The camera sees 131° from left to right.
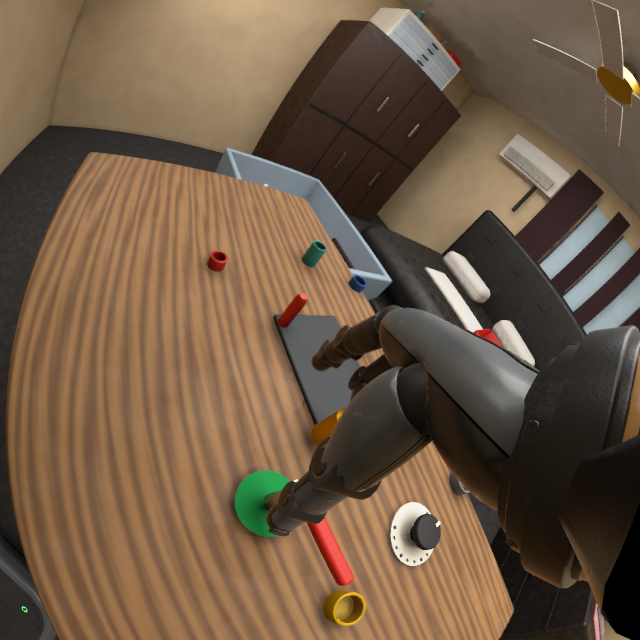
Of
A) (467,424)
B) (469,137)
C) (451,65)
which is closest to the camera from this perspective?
(467,424)

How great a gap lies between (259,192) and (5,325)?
121.4cm

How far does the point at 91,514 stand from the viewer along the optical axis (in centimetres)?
15.7

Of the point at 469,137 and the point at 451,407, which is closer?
the point at 451,407

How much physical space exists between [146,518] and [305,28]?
135.84 inches

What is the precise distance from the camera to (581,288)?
6.768 ft

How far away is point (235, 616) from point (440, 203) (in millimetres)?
4189

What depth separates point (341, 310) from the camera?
23.14 inches

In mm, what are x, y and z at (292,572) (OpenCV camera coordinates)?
(-31, 286, 225)

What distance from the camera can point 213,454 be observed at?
10.88 inches

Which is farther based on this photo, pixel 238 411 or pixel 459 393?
pixel 238 411

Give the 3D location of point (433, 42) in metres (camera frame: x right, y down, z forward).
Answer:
(1.148, -2.807, 1.656)

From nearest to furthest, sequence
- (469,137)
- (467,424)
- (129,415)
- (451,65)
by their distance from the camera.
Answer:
(467,424) < (129,415) < (451,65) < (469,137)

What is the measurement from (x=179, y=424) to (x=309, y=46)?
10.992 feet

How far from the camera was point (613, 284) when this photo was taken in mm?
1727

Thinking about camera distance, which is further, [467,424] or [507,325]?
[507,325]

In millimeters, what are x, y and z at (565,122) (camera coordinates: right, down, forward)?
(2526, -2032, 1547)

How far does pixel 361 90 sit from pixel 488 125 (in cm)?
211.0

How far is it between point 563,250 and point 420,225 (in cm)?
203.6

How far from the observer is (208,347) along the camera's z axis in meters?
0.360

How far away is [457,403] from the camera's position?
6.2cm

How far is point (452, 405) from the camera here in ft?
0.207

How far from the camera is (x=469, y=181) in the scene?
306.2cm
